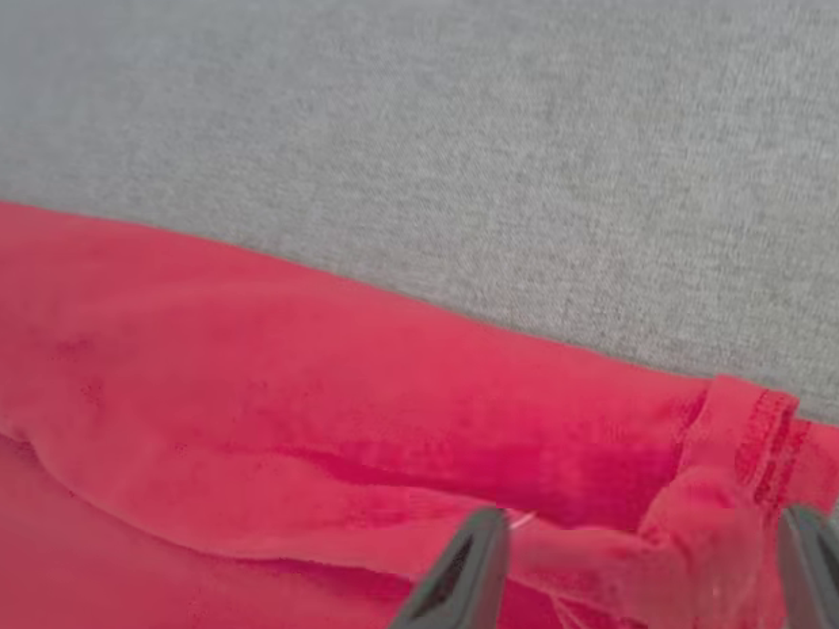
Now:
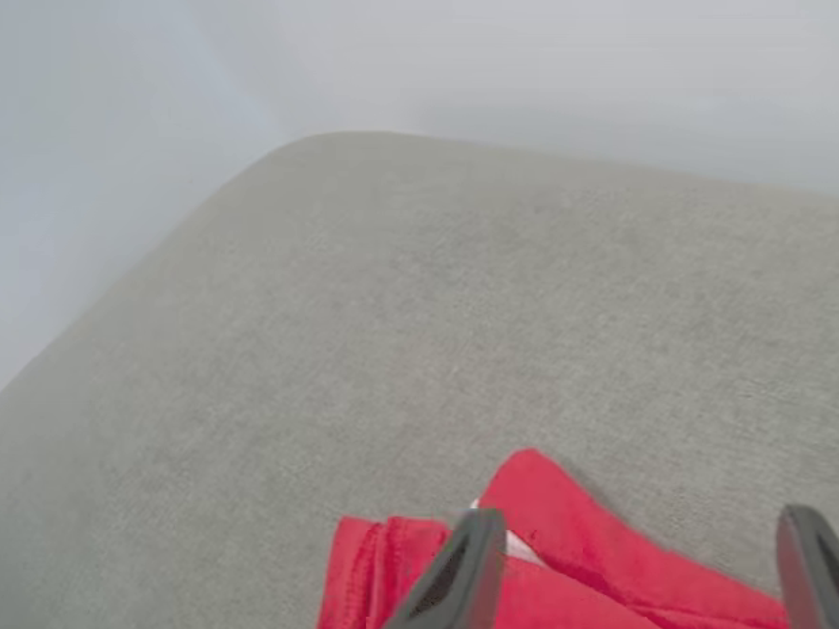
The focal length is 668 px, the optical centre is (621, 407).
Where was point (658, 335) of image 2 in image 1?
out of view
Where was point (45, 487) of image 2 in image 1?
out of view
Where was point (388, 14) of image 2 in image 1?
out of view
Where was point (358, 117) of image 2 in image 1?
out of view
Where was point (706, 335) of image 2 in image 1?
out of view
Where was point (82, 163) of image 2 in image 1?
out of view
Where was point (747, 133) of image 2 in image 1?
out of view
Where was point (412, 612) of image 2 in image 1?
on the gripper
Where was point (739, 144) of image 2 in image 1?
out of view
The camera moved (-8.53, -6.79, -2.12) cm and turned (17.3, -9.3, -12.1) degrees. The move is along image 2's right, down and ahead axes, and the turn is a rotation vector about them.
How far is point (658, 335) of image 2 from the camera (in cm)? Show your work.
Same point in image 1: out of view, so can't triangulate
Estimated depth ≈ 33.8 cm
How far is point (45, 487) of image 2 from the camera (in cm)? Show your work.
Same point in image 1: out of view, so can't triangulate
Estimated depth ≈ 40.5 cm
